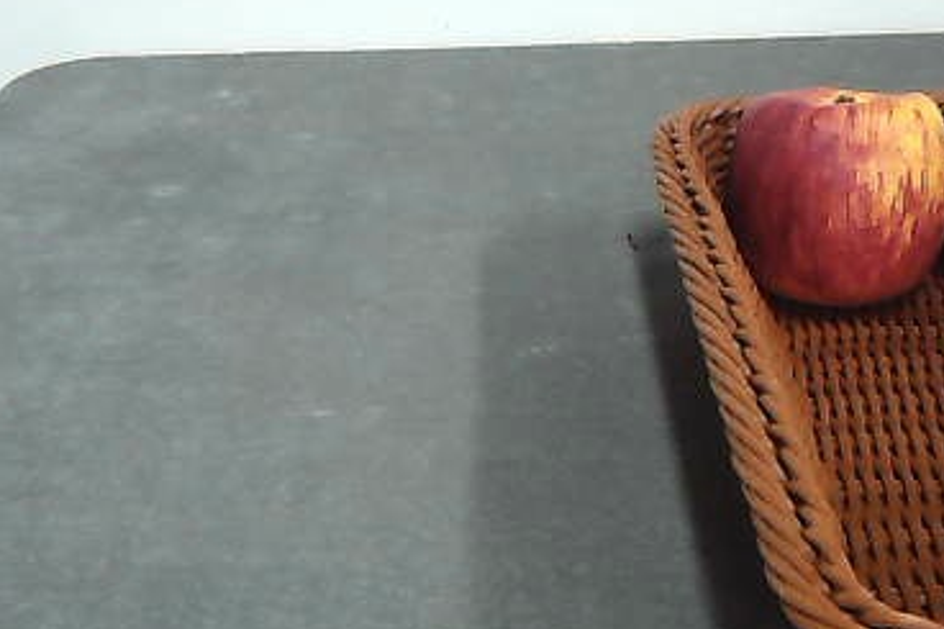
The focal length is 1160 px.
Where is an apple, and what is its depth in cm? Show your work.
Pixel: (840, 173)
Endpoints: (838, 88), (838, 306)
Size in pixels = 306 - 88 = 218 px
True size ~ 6.9 cm
Depth = focal length * true size / size in pixels = 1160 * 6.9 / 218 = 36.7 cm
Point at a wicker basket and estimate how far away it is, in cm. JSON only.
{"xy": [876, 422], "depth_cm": 34.2}
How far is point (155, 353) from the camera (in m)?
0.41
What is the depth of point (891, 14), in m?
0.69
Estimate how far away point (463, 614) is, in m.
0.30
